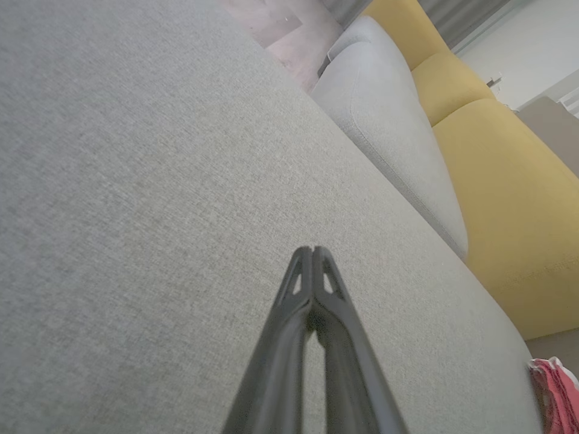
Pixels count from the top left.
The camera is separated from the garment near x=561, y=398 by 39.8 centimetres.
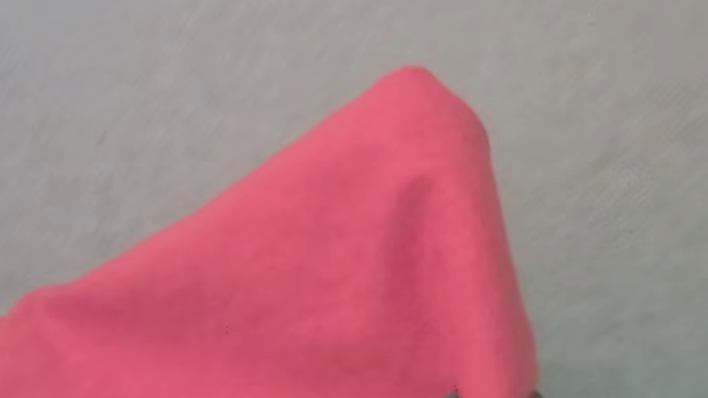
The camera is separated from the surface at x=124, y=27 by 27.4 centimetres.
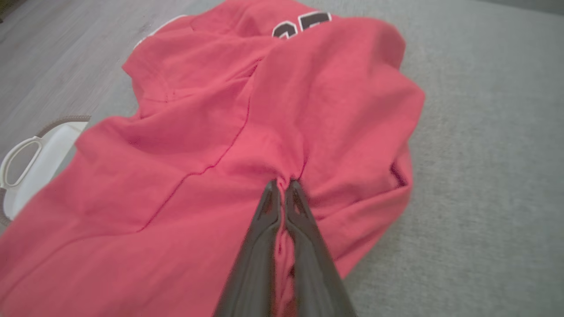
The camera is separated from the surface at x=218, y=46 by 14.9 centimetres.
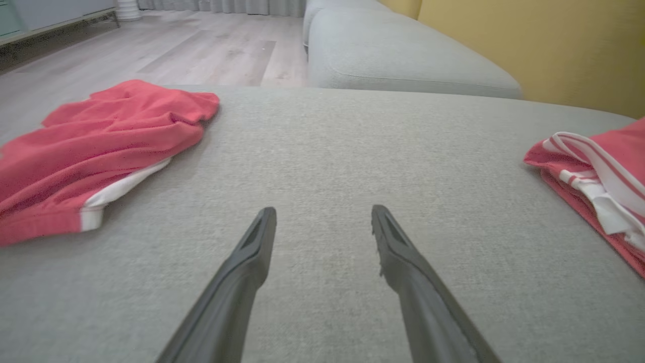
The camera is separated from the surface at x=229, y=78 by 140.8 centimetres.
